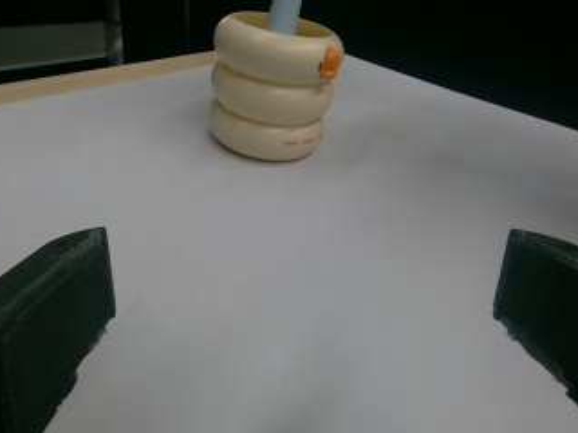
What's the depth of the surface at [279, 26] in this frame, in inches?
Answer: The range from the camera to the surface at [279, 26] is 11.5 in.
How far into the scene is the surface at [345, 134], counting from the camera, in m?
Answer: The estimated depth of the surface at [345, 134] from the camera is 0.410 m.
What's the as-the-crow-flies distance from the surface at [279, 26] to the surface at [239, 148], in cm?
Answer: As the crow flies, the surface at [279, 26] to the surface at [239, 148] is 9.7 cm.
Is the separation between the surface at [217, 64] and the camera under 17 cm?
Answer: no
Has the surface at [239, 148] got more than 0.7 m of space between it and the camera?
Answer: no
